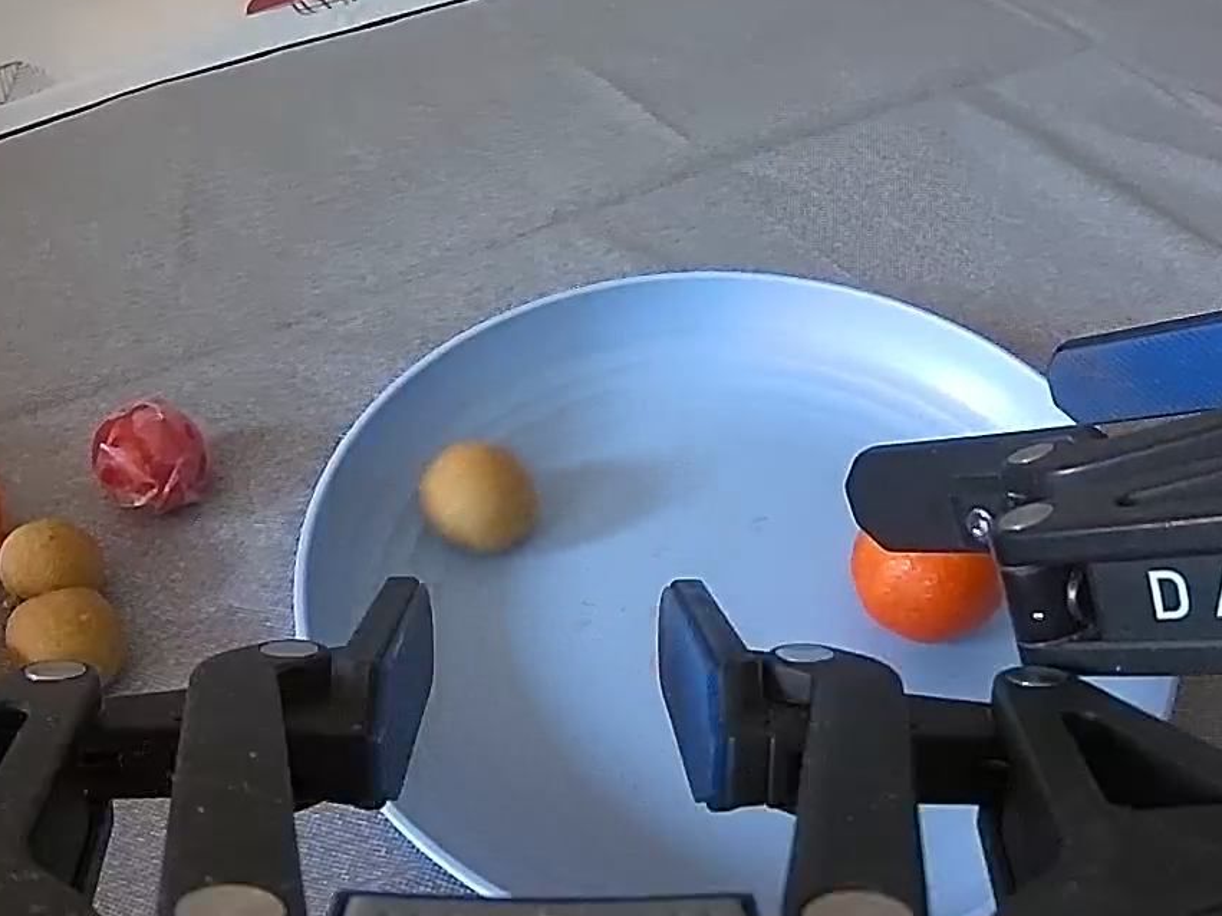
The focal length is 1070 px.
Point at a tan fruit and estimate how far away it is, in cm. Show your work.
Position in the image: (481, 496)
Endpoints: (418, 497), (537, 497)
Size in pixels = 537 - 418 = 119 px
True size ≈ 2.9 cm
Distance = focal length * true size / size in pixels = 1070 * 2.9 / 119 = 26.1 cm
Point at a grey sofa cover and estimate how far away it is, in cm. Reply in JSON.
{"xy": [725, 108], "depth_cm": 43.9}
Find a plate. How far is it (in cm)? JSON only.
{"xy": [725, 338], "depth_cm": 30.1}
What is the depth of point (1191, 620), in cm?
10.3
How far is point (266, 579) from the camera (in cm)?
25.6
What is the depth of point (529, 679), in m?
0.23
